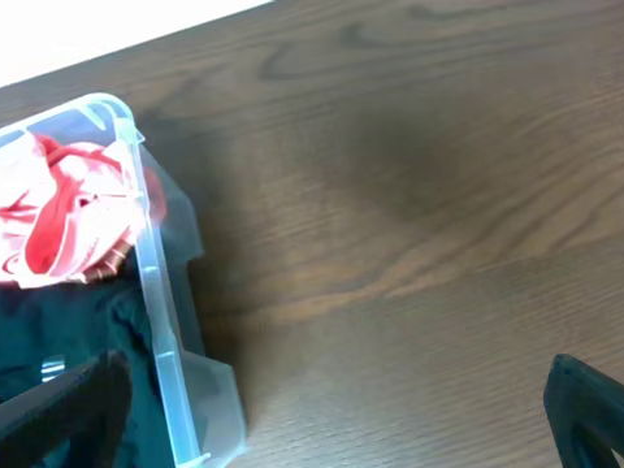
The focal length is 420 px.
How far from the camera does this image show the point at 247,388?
1.159ft

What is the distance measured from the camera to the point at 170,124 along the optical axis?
1.468ft

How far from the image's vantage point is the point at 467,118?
38.8 centimetres

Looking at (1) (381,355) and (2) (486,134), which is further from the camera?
(2) (486,134)

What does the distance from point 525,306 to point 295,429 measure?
0.209 metres

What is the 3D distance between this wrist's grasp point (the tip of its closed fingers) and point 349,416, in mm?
262

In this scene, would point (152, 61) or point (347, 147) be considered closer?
point (347, 147)

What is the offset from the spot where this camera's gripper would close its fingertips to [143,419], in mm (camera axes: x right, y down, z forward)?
(-97, 67, 140)

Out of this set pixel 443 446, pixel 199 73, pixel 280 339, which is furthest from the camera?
pixel 199 73

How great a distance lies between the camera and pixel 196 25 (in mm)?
482

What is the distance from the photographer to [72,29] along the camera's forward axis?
0.458m

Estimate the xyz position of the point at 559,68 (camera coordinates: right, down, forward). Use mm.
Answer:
(237, -159, 386)

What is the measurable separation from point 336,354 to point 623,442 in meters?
0.290

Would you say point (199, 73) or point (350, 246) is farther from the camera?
point (199, 73)

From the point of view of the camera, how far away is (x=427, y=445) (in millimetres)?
315

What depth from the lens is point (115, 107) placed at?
0.286 m

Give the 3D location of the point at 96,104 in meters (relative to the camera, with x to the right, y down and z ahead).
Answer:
(-0.144, -0.087, 0.289)

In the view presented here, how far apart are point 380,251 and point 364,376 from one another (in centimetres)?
10.5

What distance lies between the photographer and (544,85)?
384 mm

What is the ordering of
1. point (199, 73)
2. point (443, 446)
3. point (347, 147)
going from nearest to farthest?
point (443, 446) < point (347, 147) < point (199, 73)

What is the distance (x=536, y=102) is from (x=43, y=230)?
0.408 metres

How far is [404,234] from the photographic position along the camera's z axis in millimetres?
367

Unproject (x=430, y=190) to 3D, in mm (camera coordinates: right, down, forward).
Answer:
(107, -39, 374)

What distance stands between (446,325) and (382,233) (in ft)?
0.310

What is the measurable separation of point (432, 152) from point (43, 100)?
0.431 metres

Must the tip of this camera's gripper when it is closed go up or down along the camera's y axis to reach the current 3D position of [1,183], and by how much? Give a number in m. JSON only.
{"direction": "up", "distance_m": 0.066}

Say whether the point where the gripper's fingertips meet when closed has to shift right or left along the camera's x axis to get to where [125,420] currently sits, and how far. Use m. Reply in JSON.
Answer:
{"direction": "left", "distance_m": 0.048}
